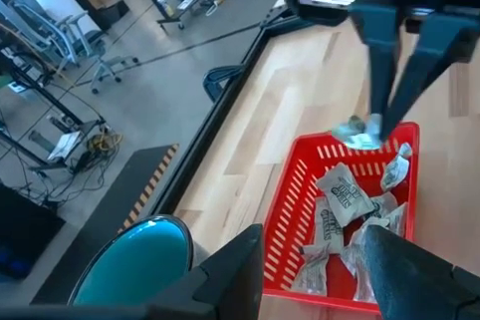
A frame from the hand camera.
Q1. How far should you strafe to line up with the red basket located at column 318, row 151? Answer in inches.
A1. right: 0.8 in

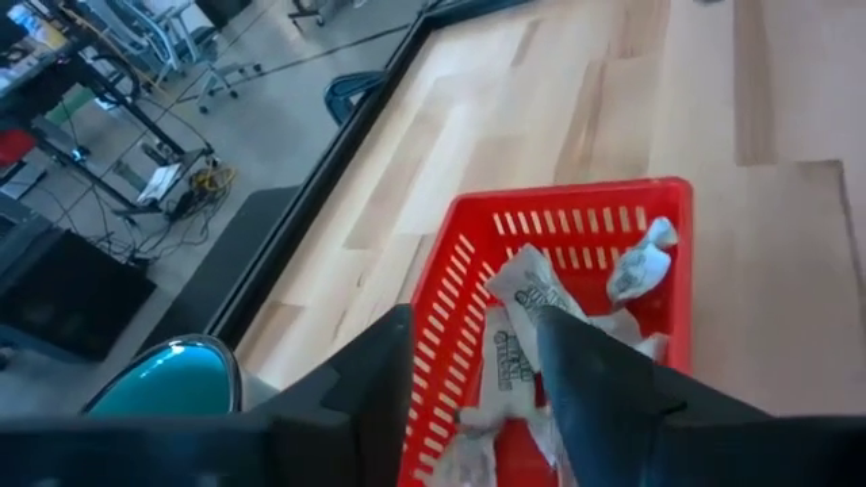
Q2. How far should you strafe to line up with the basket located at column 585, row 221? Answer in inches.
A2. right: 2.4 in

